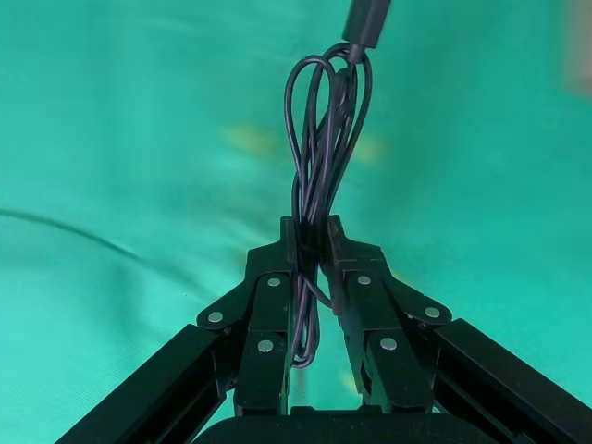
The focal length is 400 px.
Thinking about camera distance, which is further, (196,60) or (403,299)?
(196,60)

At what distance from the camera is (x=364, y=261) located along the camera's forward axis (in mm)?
125

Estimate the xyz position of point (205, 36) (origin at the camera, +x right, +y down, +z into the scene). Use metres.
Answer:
(-0.043, -0.088, 0.190)

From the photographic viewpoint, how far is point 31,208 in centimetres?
18.6

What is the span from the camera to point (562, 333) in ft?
0.87

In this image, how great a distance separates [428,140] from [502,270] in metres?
0.09

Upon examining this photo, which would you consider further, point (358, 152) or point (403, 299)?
point (358, 152)

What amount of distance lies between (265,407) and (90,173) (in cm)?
15.9

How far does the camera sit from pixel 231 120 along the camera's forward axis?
0.651 ft

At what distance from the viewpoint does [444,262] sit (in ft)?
0.78

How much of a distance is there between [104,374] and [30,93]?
0.14m

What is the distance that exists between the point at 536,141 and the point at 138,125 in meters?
0.22

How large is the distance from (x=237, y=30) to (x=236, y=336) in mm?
152

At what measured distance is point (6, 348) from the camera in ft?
0.64

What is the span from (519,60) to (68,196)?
246 millimetres

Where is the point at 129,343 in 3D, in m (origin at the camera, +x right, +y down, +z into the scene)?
(-0.086, 0.063, 0.206)

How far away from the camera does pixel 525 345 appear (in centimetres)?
26.1

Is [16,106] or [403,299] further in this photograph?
[16,106]

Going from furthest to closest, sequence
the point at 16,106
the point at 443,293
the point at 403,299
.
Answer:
the point at 443,293, the point at 16,106, the point at 403,299

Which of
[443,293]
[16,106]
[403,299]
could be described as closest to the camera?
[403,299]

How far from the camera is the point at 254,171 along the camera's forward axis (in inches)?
8.07

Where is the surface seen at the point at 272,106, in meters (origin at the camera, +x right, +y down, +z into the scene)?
(-0.012, -0.057, 0.201)

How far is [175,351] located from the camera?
0.09 metres
